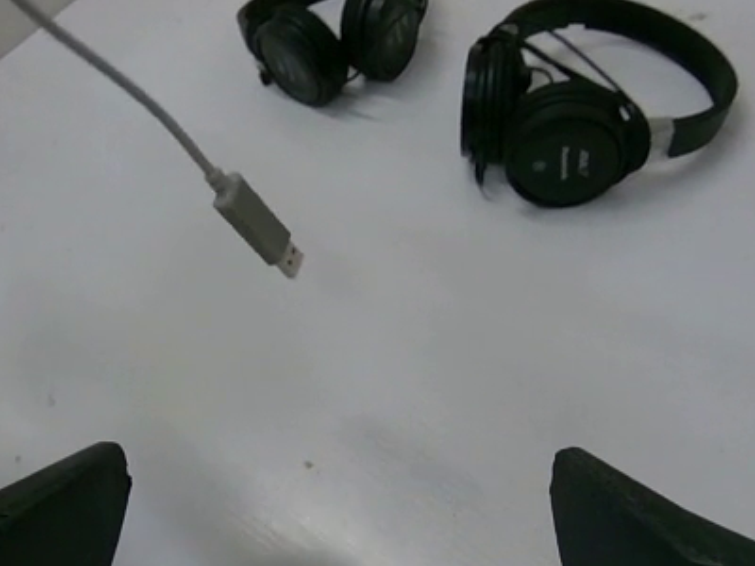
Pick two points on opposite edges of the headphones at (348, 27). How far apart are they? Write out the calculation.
Real size ≈ 13.3 cm
Edges: (257, 60), (428, 0)
Apparent size = √((428 - 257)² + (60 - 0)²) = 181 px
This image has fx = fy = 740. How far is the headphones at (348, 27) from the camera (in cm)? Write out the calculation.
Depth = focal length · real size / apparent size = 740 · 13.3 / 181 = 54.4 cm
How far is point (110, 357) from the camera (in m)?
0.462
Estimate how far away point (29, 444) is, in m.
0.439
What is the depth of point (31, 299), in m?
0.510
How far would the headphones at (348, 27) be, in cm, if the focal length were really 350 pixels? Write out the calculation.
Depth = focal length · real size / apparent size = 350 · 13.3 / 181 = 25.7 cm
